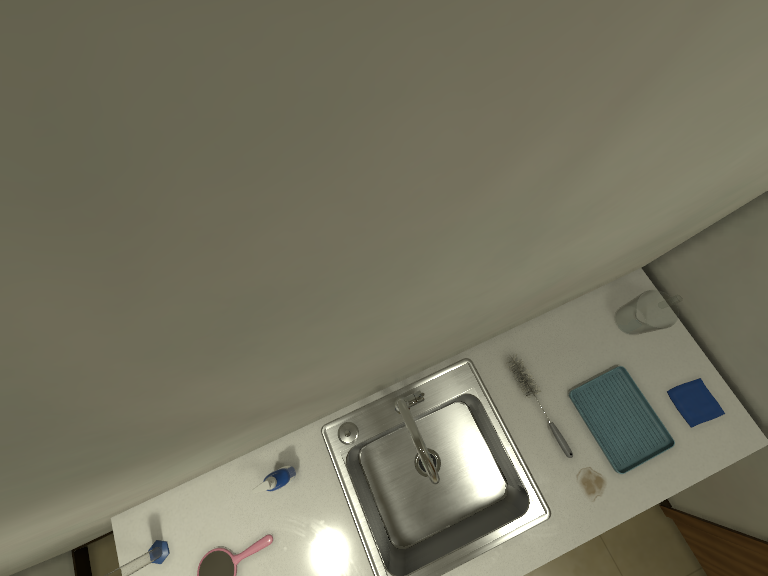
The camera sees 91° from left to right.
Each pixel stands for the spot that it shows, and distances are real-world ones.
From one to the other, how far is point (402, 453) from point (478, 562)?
380 mm

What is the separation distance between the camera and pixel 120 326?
0.189 metres

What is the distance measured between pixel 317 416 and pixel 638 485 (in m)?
0.962

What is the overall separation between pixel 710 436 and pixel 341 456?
3.666ft

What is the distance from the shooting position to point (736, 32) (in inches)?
7.47

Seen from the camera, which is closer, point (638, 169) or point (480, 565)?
point (638, 169)

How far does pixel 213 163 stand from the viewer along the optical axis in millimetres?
123

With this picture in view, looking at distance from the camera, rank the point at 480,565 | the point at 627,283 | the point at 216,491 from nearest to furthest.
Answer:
the point at 480,565, the point at 216,491, the point at 627,283

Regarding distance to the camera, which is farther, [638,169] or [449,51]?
[638,169]

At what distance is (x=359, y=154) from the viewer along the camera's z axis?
0.492 ft

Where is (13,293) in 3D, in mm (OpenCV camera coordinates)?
(-134, 2, 137)

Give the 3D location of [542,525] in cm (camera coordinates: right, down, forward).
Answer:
(45.6, 68.4, 108.7)

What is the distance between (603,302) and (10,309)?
1.442m

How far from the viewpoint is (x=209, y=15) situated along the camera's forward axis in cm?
8.6

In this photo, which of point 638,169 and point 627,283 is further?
point 627,283

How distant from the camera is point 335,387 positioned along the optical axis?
2.360 ft

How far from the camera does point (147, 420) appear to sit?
1.192 ft

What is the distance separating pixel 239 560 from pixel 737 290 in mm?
1597

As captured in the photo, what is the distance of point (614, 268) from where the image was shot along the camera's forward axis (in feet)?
3.161

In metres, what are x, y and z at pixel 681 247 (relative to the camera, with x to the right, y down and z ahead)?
(0.906, -0.123, 1.149)

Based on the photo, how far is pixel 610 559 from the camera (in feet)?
5.930

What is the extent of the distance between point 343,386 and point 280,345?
45.0 centimetres

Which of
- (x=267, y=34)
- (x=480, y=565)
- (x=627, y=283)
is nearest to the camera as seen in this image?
(x=267, y=34)
